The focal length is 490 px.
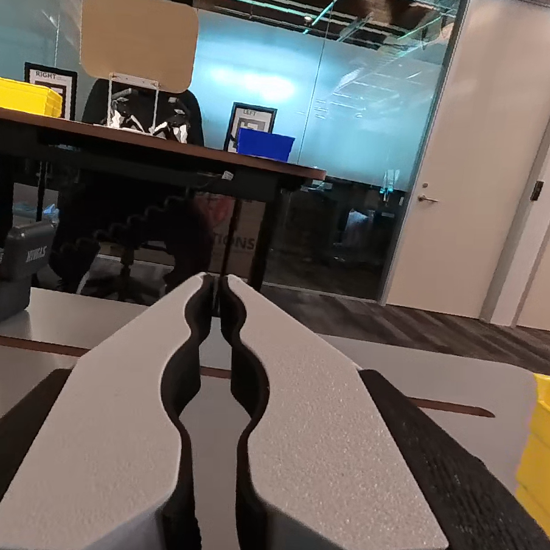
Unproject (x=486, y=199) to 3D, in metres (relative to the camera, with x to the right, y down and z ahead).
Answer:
(1.659, -0.563, 4.273)

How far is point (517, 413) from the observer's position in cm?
48.9

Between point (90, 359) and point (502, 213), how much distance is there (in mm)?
4643

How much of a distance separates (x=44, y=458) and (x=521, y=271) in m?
4.792

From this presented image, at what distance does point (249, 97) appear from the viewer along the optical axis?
377.8 centimetres

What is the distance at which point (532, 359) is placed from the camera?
11.535 ft

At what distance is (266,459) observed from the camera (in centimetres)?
7.5

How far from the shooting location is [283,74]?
380.0 centimetres

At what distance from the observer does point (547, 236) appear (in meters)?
4.396

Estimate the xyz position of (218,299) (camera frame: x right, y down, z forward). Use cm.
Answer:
(-1.5, 0.7, 12.6)

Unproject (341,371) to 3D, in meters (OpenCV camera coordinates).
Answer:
(0.012, 0.020, 0.096)

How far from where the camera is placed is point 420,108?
406.4 cm

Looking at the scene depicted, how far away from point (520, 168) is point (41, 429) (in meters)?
4.689

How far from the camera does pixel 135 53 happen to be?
4.907 ft

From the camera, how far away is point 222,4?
364.1 cm
